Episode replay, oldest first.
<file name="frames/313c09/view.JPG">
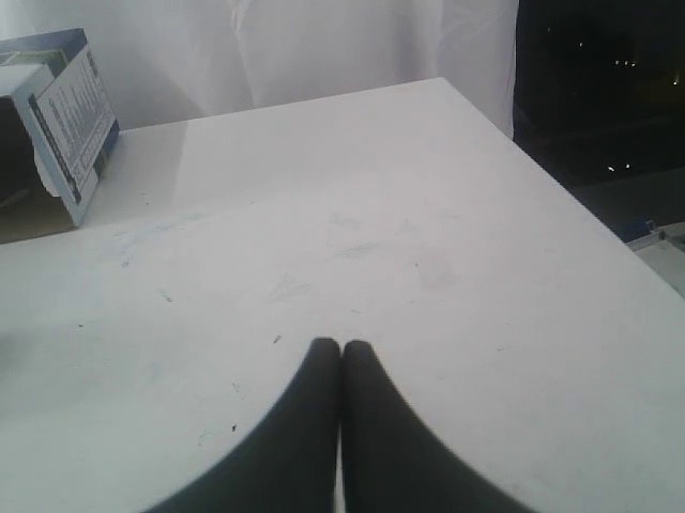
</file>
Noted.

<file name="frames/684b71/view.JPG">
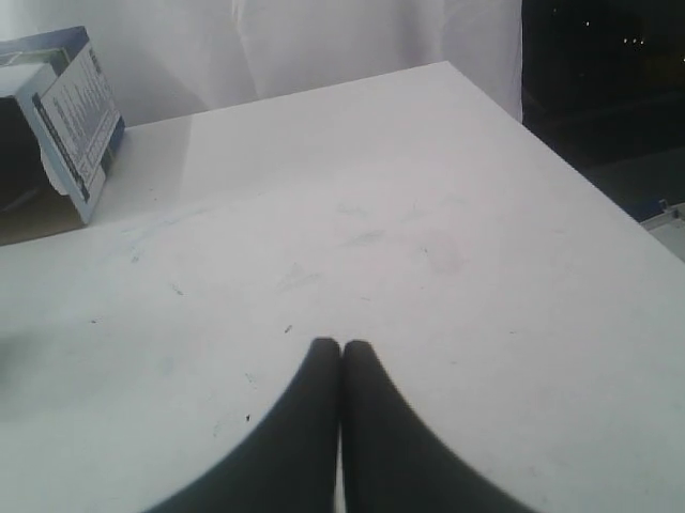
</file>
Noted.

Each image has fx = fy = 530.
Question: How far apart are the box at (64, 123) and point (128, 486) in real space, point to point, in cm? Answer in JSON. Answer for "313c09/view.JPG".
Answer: {"estimate_cm": 37.3}

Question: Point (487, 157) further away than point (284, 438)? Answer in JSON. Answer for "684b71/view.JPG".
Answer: {"estimate": true}

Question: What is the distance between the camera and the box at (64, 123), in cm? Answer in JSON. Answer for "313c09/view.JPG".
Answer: {"estimate_cm": 51.8}

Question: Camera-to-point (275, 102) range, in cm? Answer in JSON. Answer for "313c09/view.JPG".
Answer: {"estimate_cm": 77.2}

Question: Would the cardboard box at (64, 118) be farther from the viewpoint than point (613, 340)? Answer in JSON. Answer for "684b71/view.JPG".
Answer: {"estimate": true}

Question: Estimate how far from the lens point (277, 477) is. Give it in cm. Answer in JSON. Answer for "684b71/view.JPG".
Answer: {"estimate_cm": 6.1}

